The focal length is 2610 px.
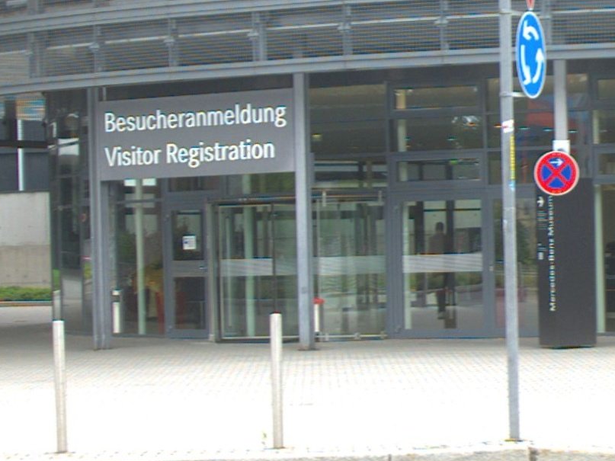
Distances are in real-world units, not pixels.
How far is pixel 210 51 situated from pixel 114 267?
14.0 ft

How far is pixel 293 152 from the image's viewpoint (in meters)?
38.0

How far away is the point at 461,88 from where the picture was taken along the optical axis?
40993 millimetres

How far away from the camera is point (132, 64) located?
1507 inches

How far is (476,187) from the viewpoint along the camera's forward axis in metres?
39.6

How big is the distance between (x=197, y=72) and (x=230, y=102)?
1.53 metres

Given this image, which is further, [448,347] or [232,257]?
[232,257]

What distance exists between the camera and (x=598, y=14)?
35247mm

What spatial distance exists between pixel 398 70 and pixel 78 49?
5017 mm

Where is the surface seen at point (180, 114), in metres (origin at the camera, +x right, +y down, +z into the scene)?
(-1.90, -1.73, 39.37)

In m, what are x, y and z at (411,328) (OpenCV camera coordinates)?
(1.59, 1.48, 40.12)

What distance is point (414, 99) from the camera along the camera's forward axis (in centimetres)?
4006

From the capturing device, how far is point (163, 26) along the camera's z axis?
1502 inches

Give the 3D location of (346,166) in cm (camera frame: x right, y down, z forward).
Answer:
(65, -105, 4342)

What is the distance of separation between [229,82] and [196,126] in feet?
10.5

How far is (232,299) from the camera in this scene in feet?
134

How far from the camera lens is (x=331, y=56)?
1426 inches

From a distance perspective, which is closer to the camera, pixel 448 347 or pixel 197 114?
pixel 448 347

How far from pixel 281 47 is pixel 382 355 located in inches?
194

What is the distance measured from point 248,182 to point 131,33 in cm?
443
